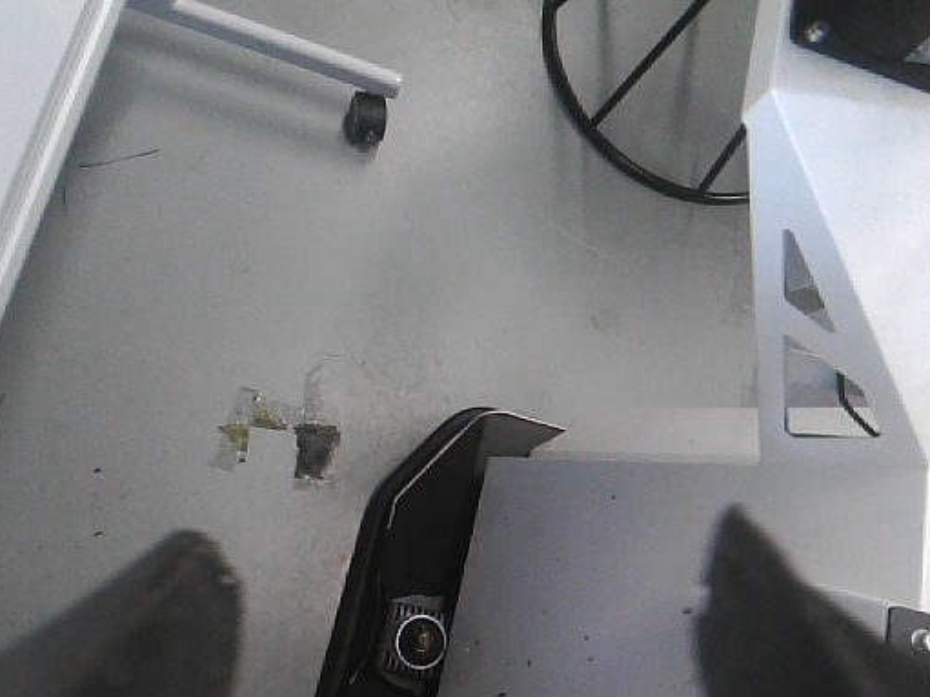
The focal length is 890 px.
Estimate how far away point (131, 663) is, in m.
0.095
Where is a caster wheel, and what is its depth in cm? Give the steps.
Position in the image: (366, 119)
Edge pixels: (365, 93), (365, 144)
Apparent span = 144 - 93 = 51 px
Real span ≈ 6.2 cm
Distance from the camera = focal length · real span / apparent span = 890 · 6.2 / 51 = 108.2 cm
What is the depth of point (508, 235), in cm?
116.1
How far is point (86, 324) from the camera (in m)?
0.999
